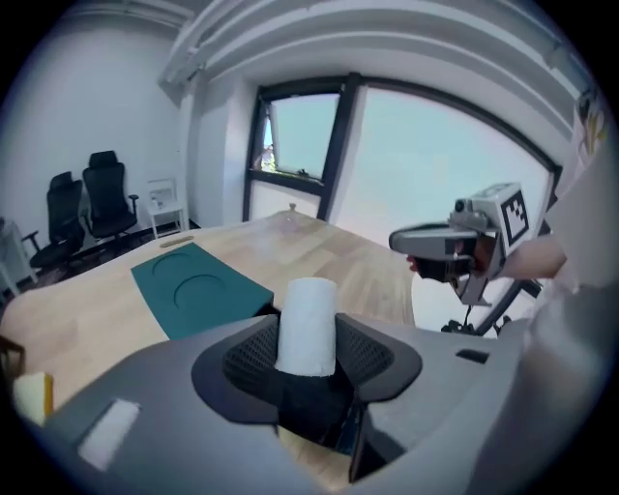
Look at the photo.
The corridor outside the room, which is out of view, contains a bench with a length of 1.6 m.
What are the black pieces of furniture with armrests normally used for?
They are normally used for sitting on.
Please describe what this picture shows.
The picture shows a gripper holding a white cylindrical object above a light wooden table with a dark green tray-like object on it, in a white room with chairs, large windows and another handheld device at the right.
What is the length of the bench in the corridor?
The bench in the corridor is 1.6 m long.
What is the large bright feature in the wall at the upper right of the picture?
A dark-framed window.
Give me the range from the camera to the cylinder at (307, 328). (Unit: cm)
8.6
